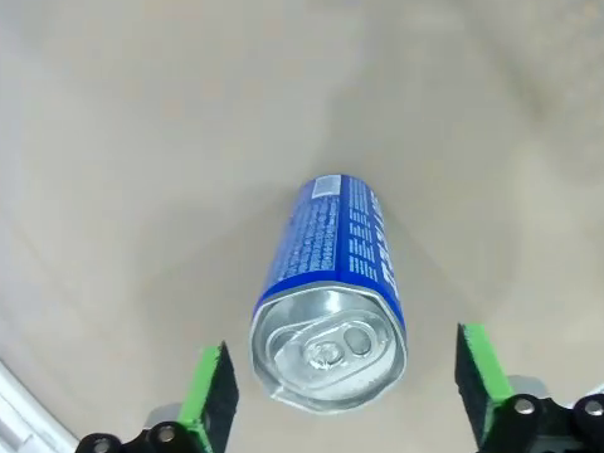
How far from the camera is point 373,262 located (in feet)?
0.478

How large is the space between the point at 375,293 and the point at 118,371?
267mm

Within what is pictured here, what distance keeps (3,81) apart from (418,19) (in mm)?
266

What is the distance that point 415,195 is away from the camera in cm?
25.3

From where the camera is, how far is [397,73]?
0.758ft

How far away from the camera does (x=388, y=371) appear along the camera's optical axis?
0.455 ft

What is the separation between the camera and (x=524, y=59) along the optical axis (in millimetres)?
220

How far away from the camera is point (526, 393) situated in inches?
3.87

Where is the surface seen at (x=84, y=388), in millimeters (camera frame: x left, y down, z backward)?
(180, 132, -331)

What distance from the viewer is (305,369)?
5.46 inches

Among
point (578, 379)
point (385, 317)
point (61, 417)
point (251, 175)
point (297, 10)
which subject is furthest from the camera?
point (61, 417)

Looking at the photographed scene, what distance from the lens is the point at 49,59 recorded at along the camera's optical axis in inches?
9.60

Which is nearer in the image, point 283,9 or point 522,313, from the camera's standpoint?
point 283,9

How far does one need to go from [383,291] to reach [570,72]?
188 mm

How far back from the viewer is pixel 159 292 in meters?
0.291

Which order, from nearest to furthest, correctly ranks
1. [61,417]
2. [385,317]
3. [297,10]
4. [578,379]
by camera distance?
[385,317] → [297,10] → [578,379] → [61,417]

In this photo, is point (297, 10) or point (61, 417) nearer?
point (297, 10)

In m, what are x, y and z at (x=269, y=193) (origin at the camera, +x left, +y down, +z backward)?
(0.019, -0.019, -0.261)

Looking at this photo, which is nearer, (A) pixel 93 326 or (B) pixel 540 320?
(B) pixel 540 320

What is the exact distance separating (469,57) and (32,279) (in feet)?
1.086

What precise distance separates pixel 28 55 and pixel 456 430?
403mm

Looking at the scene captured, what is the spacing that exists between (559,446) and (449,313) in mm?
196

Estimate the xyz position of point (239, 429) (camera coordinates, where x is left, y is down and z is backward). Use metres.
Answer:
(0.050, 0.157, -0.328)
